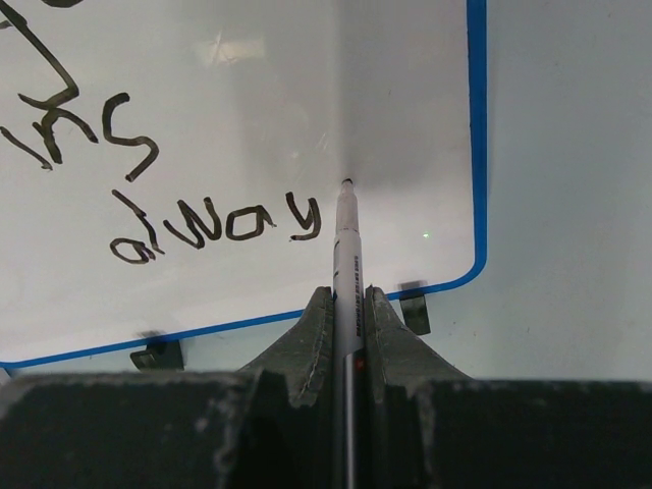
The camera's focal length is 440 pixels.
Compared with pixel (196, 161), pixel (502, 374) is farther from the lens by 0.078m.
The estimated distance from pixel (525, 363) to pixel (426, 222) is 0.117m.
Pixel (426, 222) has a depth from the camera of 0.193m.
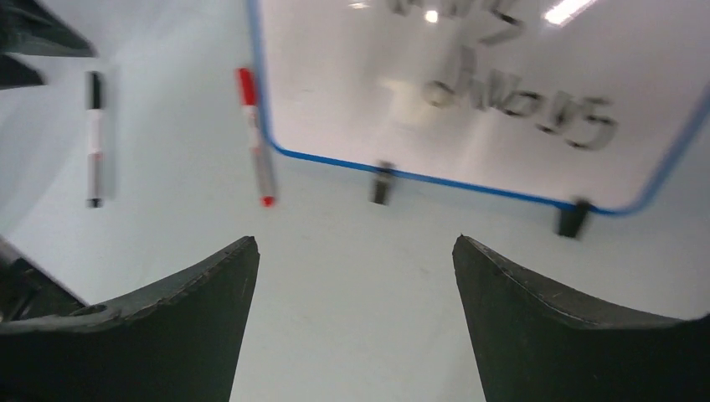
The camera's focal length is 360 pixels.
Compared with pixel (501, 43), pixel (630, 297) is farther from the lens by 0.052m.
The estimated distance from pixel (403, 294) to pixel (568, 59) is 0.204m.
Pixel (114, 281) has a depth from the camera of 0.336m.
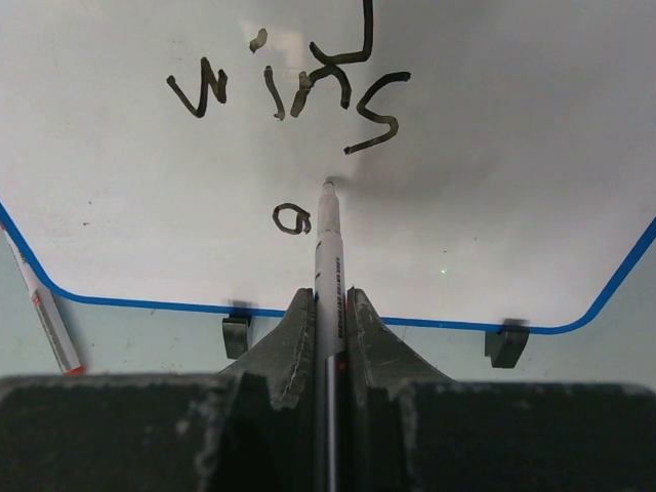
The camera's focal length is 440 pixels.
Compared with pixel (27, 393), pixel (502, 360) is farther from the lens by 0.208m.
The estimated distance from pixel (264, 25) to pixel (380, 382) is 0.118m.
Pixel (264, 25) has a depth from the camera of 0.140m.
